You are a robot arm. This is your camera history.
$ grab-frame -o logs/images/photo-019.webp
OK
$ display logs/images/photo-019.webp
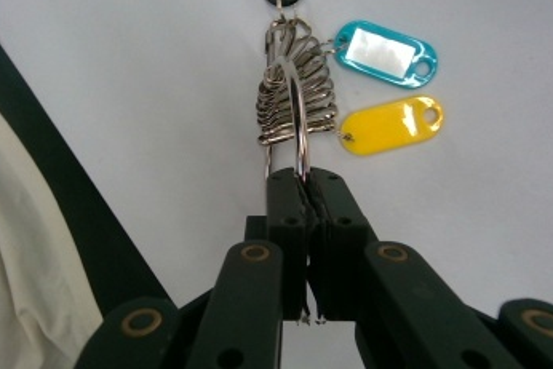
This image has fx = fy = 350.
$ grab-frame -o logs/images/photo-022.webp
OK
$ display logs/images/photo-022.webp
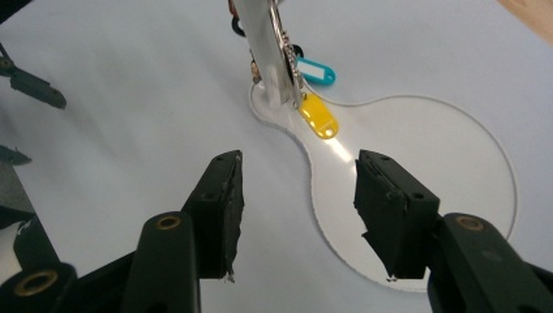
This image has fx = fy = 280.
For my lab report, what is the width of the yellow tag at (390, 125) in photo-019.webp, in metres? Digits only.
0.022
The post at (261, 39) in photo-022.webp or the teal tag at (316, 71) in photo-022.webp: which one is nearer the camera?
post
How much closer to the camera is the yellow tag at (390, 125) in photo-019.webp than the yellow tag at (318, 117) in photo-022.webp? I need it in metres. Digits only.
0.105
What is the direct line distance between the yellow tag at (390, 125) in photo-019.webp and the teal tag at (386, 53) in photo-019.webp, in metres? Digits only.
0.033
